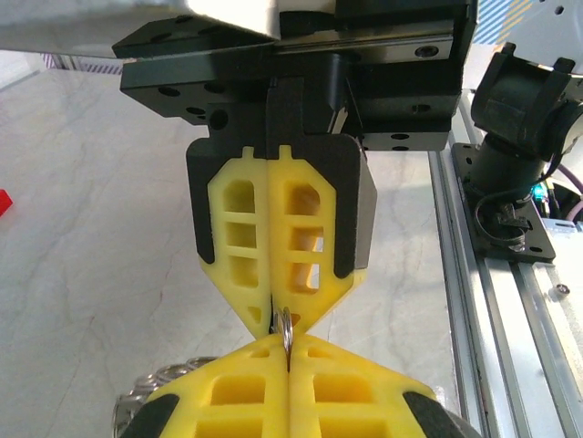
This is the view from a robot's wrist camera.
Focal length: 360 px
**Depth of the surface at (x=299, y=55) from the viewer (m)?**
0.095m.

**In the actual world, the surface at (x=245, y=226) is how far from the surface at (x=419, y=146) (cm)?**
7.4cm.

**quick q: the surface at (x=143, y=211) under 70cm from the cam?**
Yes.

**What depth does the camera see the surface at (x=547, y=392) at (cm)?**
24.3cm.

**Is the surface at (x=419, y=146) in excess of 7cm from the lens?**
Yes.

